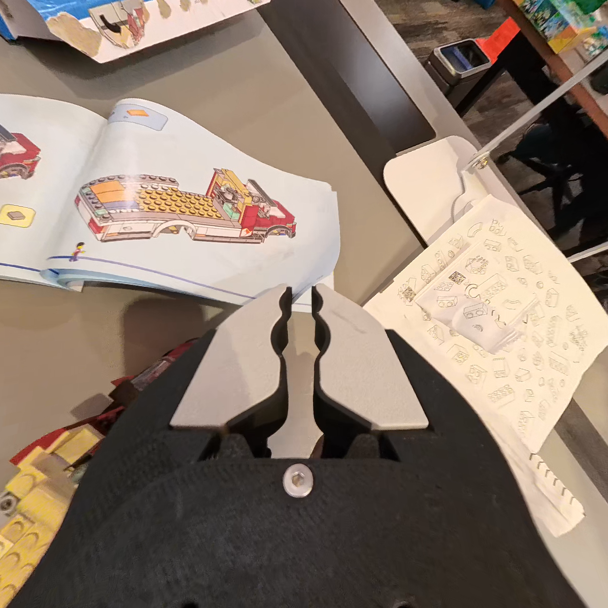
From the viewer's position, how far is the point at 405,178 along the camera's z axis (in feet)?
0.889

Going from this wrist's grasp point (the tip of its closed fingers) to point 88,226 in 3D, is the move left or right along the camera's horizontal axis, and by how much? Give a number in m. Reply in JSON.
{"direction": "left", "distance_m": 0.117}

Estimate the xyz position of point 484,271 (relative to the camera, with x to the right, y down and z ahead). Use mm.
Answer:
(163, -30, 230)

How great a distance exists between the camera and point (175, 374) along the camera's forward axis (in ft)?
0.254

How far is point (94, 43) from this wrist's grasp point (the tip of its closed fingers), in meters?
0.205

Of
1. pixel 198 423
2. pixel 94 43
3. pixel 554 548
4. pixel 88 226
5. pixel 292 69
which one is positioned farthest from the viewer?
pixel 292 69

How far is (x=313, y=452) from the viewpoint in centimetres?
17.5

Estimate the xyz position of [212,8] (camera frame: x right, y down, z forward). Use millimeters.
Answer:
(-73, -234, 203)

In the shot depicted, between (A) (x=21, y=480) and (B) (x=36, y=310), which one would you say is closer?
(A) (x=21, y=480)

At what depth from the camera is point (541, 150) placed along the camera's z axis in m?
1.529

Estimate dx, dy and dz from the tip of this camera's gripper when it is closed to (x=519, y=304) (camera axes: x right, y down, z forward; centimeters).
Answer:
(19.4, 0.9, 8.4)

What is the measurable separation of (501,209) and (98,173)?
333 mm

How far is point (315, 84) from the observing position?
27.4cm

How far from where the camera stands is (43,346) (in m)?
0.147

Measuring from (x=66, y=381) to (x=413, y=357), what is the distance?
0.185 metres

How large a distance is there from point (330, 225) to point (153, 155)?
5.15 inches

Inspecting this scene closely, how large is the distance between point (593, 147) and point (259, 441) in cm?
164.0

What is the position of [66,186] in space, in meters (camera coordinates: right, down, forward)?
(-0.149, -0.074, 0.160)

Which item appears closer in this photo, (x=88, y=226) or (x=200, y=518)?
(x=200, y=518)

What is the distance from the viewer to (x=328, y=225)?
211mm

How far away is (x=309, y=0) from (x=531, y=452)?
1.683 ft

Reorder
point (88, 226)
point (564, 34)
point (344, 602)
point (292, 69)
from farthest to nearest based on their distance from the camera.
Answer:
point (564, 34) > point (292, 69) > point (88, 226) > point (344, 602)

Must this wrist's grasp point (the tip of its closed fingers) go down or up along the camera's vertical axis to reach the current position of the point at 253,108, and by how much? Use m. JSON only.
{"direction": "up", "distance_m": 0.175}

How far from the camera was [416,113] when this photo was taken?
0.313 meters

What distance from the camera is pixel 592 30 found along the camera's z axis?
911mm

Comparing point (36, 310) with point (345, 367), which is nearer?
point (345, 367)

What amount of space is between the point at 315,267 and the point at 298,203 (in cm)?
6.8
